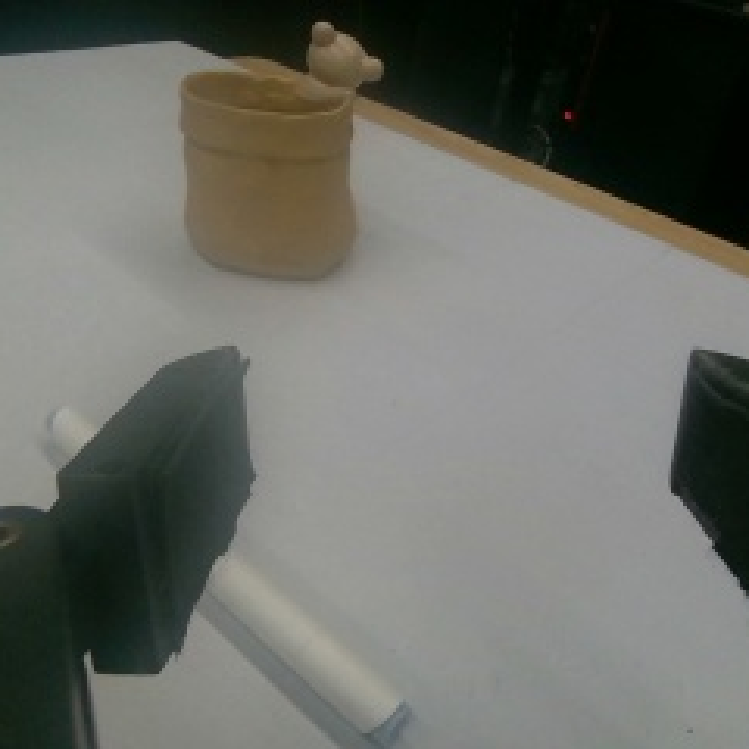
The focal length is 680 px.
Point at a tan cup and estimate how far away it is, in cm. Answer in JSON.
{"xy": [269, 207], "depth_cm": 30.3}
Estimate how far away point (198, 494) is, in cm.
7.8
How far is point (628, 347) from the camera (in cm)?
32.0
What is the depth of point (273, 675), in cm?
16.9
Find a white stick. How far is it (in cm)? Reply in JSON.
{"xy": [329, 666], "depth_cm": 16.2}
